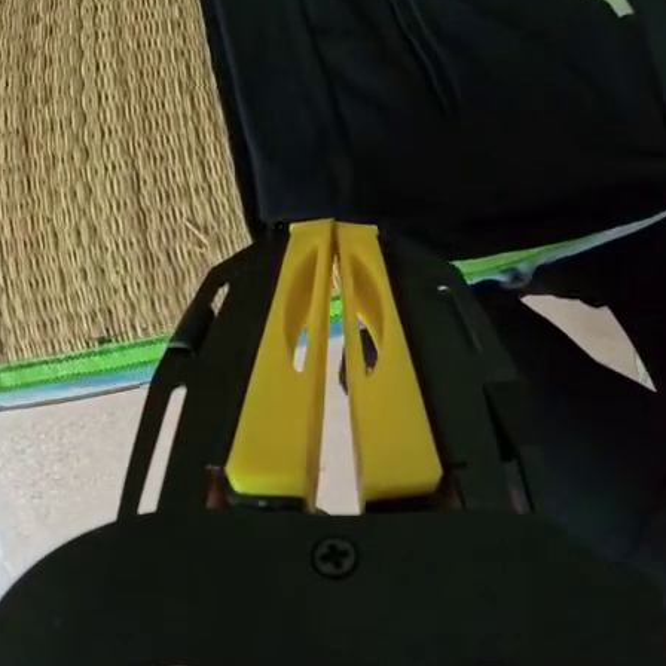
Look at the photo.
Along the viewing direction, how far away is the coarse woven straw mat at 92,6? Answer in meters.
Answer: Around 0.190 meters.
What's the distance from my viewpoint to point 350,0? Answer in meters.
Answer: Around 0.225 meters.
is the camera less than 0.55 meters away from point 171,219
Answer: Yep.
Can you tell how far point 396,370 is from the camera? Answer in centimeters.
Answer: Around 8.3 centimeters.
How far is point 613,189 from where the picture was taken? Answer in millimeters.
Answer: Around 300 millimeters.
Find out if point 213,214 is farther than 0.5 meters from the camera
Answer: Nope.
